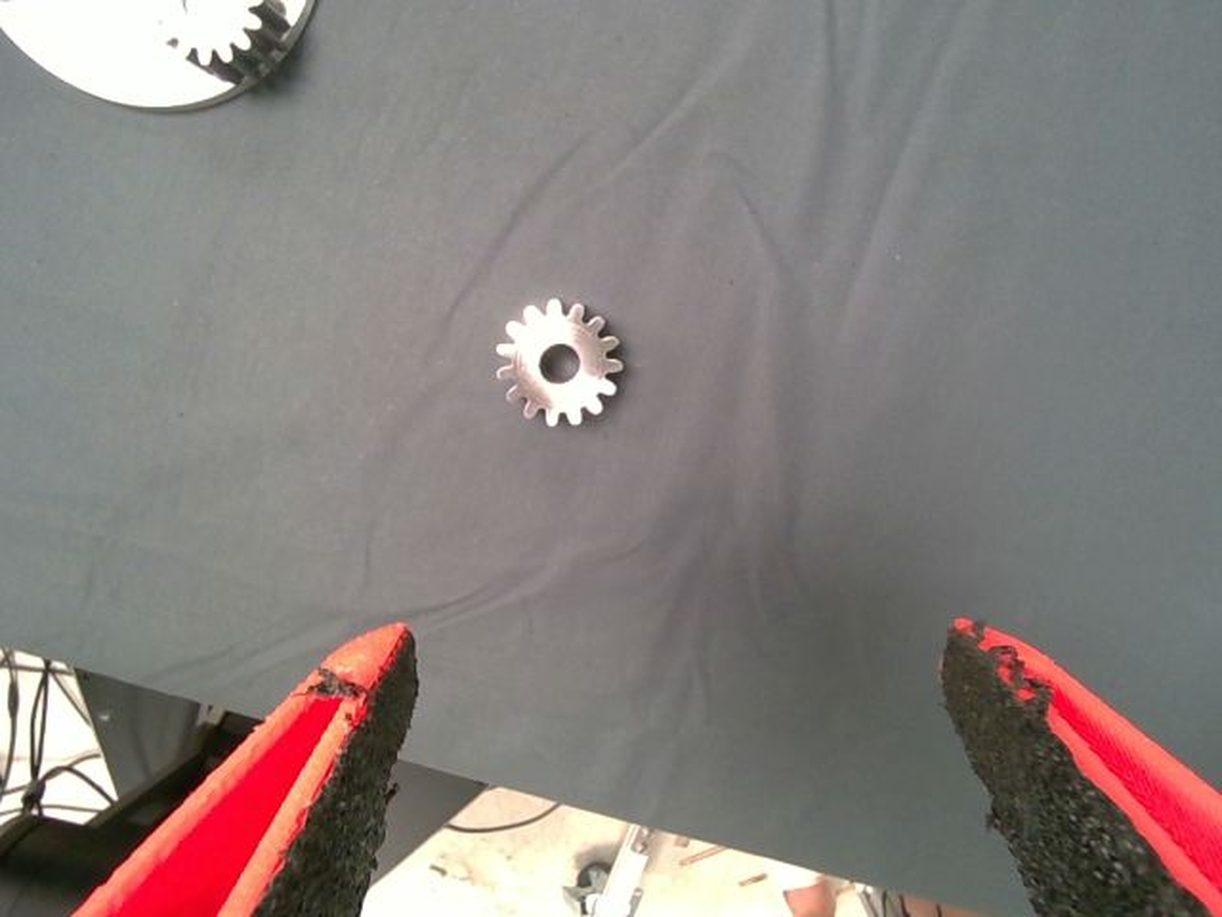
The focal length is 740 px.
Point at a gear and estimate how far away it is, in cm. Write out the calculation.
Position in the image: (548, 333)
Opposite edges: (516, 321), (603, 407)
Apparent size = sqrt((603 - 516)^2 + (407 - 321)^2) = 122 px
Real size ≈ 4.9 cm
Depth = focal length * real size / apparent size = 740 * 4.9 / 122 = 29.7 cm
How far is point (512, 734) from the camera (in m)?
0.356
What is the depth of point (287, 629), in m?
0.340
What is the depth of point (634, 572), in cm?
34.3
